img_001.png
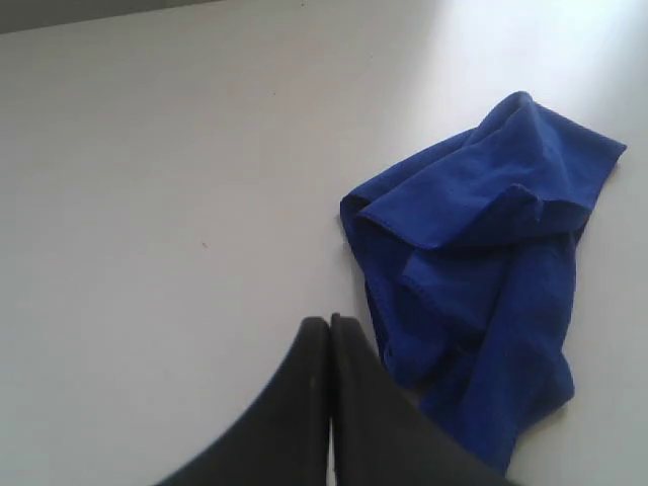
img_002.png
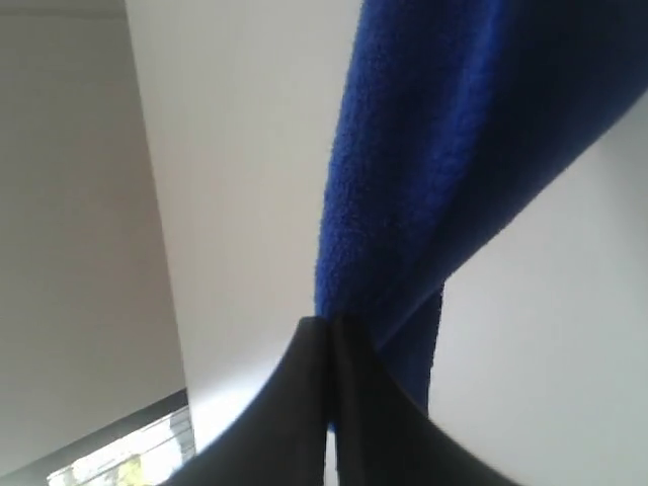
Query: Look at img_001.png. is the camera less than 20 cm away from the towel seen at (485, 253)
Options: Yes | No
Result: No
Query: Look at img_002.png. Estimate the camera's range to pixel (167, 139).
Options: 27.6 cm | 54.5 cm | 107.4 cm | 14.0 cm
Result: 54.5 cm
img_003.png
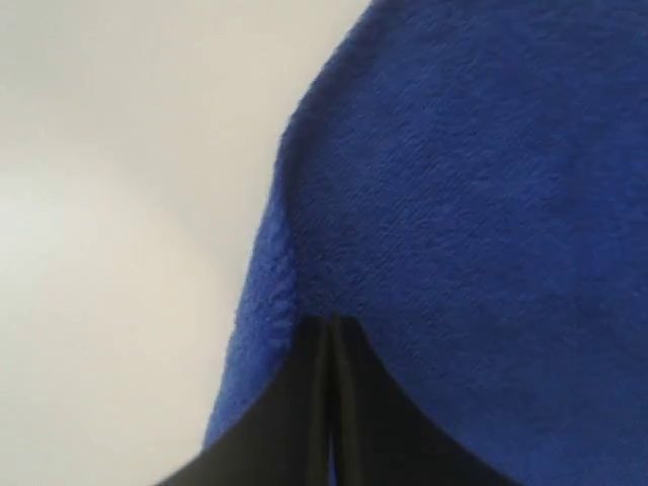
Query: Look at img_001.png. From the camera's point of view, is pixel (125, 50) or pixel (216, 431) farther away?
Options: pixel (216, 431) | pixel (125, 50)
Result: pixel (125, 50)
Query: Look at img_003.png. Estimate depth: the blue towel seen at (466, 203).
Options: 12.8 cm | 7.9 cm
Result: 12.8 cm
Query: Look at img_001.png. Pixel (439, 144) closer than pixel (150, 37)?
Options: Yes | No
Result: Yes
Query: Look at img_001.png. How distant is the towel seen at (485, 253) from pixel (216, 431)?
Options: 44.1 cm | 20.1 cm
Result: 20.1 cm
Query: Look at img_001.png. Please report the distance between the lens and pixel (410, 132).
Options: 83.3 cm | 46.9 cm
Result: 46.9 cm
